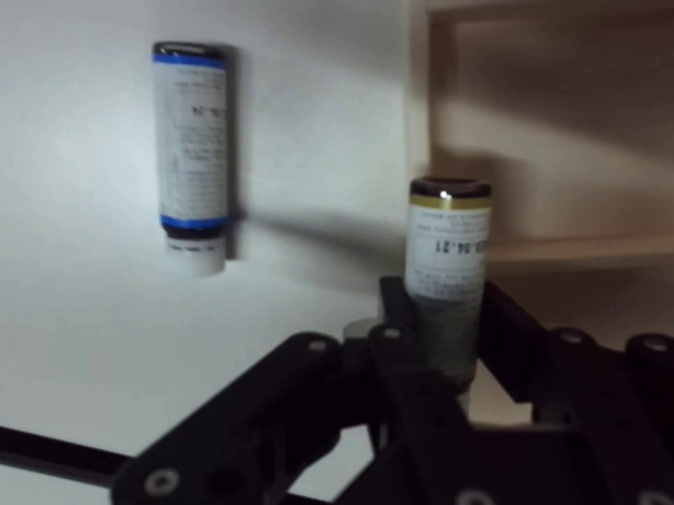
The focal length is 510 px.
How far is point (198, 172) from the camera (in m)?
0.181
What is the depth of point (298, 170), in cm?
19.8
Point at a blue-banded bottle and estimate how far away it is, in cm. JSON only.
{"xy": [190, 141], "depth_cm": 17.8}
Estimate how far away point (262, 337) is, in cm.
21.5
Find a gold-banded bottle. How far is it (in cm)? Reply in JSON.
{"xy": [449, 245], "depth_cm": 14.3}
